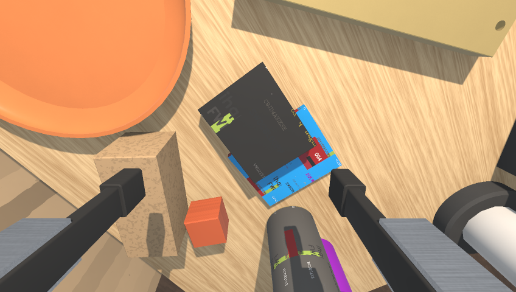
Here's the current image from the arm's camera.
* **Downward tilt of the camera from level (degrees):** 65°
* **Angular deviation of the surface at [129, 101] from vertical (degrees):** 69°
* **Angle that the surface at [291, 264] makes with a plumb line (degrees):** 0°
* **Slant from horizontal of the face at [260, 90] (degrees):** 8°
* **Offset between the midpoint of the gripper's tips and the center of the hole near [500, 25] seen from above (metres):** 0.20m
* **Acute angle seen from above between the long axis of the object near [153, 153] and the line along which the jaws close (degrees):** 90°
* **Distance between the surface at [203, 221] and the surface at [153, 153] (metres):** 0.08m
